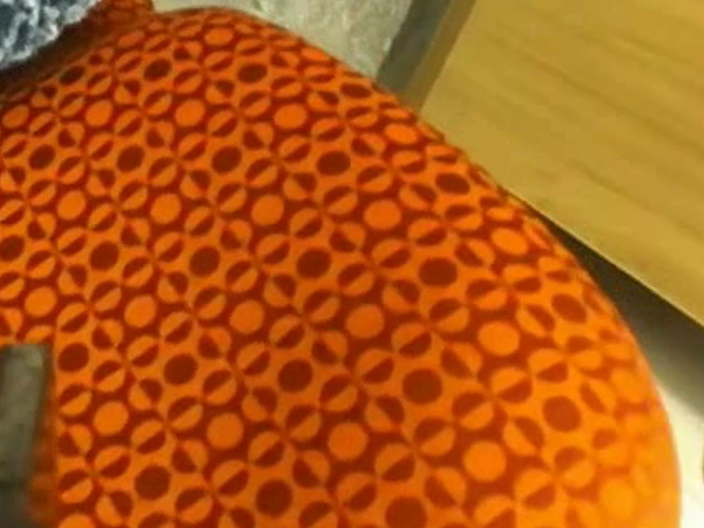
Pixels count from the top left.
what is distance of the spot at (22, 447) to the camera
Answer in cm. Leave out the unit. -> 12.6
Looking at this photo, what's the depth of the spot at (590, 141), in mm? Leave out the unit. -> 1275
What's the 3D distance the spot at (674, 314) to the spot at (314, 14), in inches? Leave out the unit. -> 19.0
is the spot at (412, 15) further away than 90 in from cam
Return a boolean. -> false
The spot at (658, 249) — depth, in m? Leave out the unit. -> 1.220
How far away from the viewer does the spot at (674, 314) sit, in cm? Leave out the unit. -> 124.1
